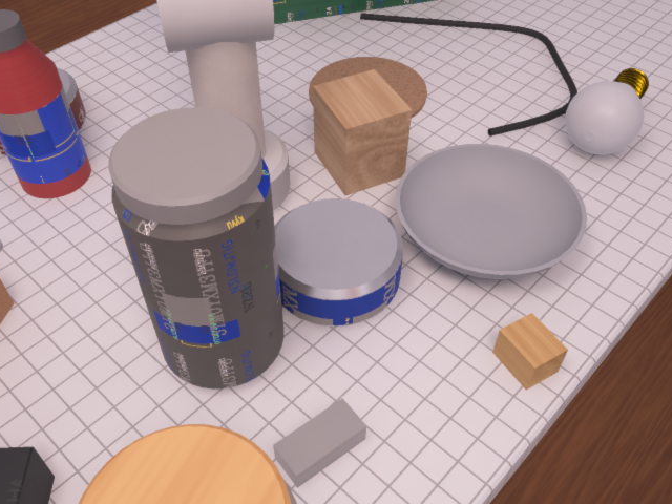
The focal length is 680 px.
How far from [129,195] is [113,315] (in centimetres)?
16.3

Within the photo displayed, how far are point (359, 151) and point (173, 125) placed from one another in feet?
0.606

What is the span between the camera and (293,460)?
34.5cm

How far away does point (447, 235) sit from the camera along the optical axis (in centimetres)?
46.6

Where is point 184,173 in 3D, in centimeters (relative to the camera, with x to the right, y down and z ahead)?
(-6.5, -3.4, 29.0)

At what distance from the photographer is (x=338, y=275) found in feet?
1.317

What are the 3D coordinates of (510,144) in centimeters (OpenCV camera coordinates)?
(13.8, -8.5, 53.8)

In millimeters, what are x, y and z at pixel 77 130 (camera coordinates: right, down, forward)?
(-188, -88, 487)

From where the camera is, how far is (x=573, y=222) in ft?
1.480

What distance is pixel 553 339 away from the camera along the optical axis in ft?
1.266

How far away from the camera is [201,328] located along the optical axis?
1.112 feet

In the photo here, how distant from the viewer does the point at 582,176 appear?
513 millimetres

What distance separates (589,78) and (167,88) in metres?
0.369

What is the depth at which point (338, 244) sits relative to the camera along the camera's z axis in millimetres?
418

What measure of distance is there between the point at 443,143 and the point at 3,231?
0.335 m

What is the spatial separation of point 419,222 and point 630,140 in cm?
17.3

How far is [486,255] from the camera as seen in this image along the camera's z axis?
0.454m

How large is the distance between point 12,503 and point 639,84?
0.507m
